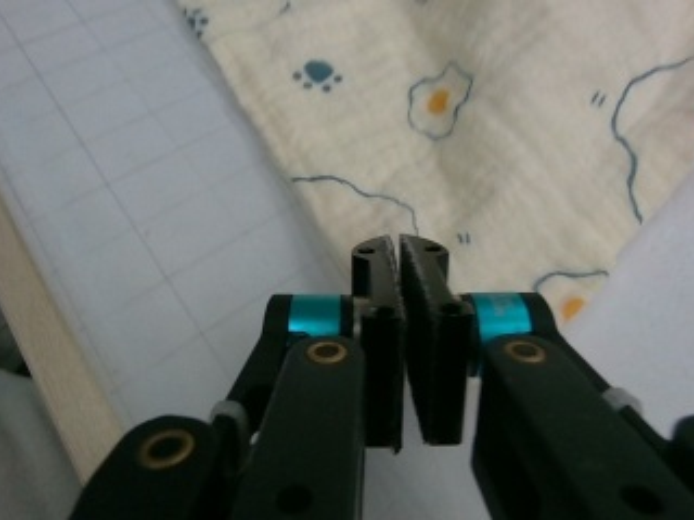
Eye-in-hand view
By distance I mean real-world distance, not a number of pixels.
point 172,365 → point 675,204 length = 6.1 inches
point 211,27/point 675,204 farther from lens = Point 211,27
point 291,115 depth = 6.2 inches
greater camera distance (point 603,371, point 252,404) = Point 603,371
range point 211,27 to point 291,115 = 2.3 inches
